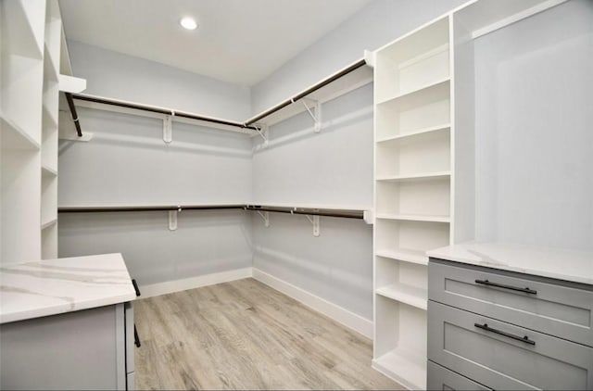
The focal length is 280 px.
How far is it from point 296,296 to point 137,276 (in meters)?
1.72

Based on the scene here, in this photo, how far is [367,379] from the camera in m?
1.65

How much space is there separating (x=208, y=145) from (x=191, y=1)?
1569 mm

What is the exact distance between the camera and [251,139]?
3723 millimetres

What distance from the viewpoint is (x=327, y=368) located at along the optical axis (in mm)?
1760

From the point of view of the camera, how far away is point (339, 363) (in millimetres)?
1810

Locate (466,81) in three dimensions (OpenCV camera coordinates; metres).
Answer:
(0.95, -0.64, 1.54)

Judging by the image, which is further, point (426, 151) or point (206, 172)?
point (206, 172)

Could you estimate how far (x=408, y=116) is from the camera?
189 cm

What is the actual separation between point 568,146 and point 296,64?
7.73ft

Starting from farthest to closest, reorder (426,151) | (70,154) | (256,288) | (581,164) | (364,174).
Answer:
(256,288)
(70,154)
(364,174)
(426,151)
(581,164)

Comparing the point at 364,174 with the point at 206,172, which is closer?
the point at 364,174

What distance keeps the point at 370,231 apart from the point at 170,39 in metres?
2.54

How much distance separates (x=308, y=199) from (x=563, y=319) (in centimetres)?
205

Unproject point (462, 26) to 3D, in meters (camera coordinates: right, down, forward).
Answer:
(0.92, -0.94, 1.53)

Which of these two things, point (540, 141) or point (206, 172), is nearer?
point (540, 141)

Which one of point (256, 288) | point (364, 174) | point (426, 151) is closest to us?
point (426, 151)

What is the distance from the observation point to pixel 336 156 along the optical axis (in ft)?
8.08

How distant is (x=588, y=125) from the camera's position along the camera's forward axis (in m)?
1.25

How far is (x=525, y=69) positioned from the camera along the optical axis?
1429 millimetres

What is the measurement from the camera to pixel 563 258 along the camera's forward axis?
1144mm

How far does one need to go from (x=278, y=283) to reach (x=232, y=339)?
112 cm

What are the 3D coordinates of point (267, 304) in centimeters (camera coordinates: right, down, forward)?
(-30, 110, 279)
